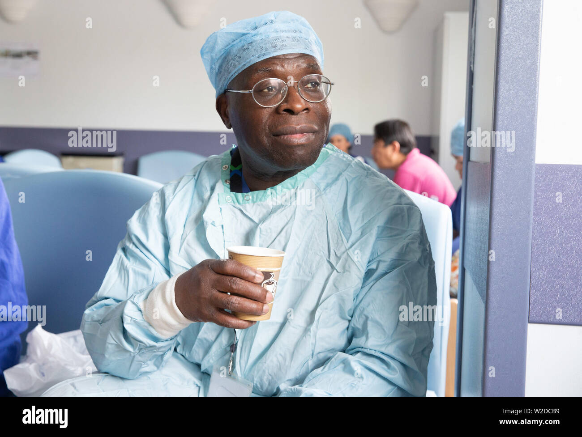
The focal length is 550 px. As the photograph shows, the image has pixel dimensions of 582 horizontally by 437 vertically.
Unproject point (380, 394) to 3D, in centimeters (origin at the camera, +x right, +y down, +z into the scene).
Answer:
(17, 34, 106)

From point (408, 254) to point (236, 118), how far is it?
1.63ft

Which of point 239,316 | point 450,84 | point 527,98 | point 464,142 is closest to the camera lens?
point 527,98

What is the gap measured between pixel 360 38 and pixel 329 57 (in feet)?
1.36

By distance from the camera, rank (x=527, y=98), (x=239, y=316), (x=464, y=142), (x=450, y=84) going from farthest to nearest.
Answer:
(x=450, y=84)
(x=464, y=142)
(x=239, y=316)
(x=527, y=98)

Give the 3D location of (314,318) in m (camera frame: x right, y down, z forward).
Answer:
(0.05, 0.21, 1.14)

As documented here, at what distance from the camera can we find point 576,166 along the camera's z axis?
32.7 inches

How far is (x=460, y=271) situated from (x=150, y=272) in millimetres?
700

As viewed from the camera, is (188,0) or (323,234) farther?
(188,0)

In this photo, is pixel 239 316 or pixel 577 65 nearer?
pixel 577 65

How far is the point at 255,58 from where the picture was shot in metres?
1.23

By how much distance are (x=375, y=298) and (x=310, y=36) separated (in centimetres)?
63

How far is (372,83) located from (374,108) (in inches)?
11.1

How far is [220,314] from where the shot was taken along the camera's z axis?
1012mm

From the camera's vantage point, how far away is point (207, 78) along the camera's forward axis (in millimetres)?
6297

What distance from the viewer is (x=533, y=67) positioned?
81cm

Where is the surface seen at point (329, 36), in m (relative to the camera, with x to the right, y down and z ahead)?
(0.43, -2.04, 6.20)

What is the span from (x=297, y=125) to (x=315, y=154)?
0.08 meters

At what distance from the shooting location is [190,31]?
20.8 feet

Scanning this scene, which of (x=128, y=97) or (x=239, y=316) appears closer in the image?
(x=239, y=316)

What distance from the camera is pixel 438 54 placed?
20.2 ft

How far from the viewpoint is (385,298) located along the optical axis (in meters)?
1.11

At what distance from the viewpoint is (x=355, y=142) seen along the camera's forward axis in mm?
6055
